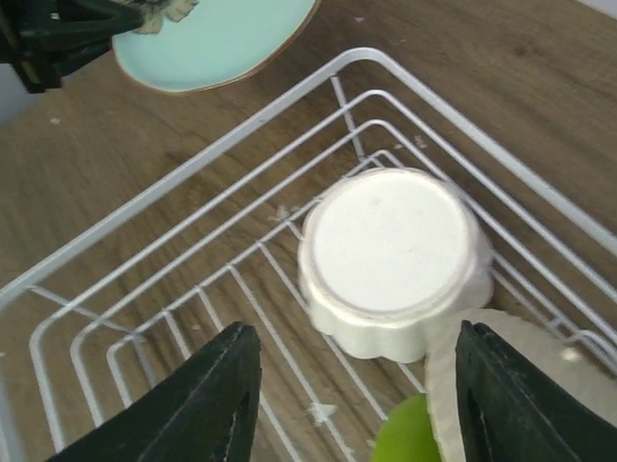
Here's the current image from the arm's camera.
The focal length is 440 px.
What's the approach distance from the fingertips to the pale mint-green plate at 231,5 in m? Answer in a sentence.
In the pointing direction, the distance still to close between the jaws and the pale mint-green plate at 231,5 is 0.319 metres.
